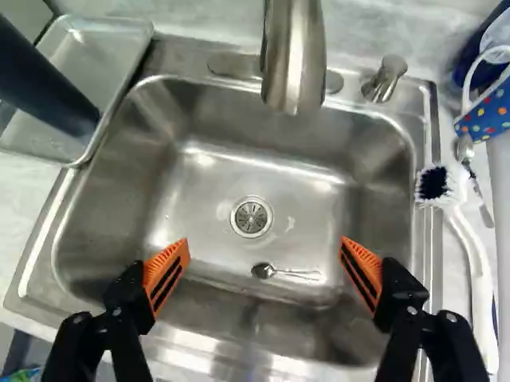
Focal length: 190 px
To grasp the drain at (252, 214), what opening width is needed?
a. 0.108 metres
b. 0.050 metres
a
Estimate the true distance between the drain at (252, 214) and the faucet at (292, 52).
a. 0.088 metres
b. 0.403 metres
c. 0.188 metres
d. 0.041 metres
b
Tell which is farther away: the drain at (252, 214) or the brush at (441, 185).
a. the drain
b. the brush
a
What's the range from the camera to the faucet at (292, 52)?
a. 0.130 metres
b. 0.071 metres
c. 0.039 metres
a
